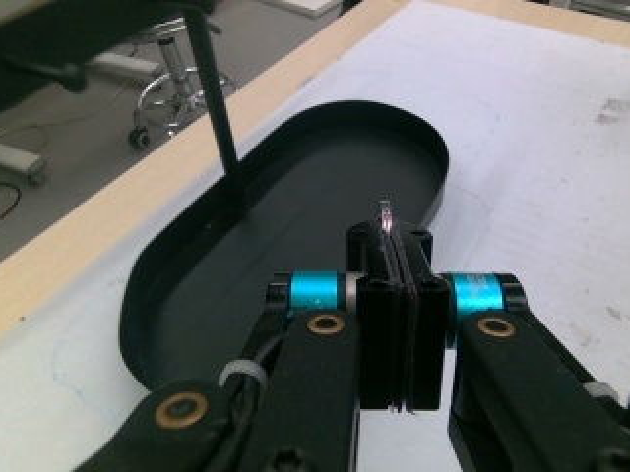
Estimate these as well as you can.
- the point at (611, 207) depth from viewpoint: 32.8 centimeters
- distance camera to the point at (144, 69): 175.1 centimeters
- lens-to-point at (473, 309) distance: 8.0 centimeters
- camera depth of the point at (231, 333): 28.6 centimeters
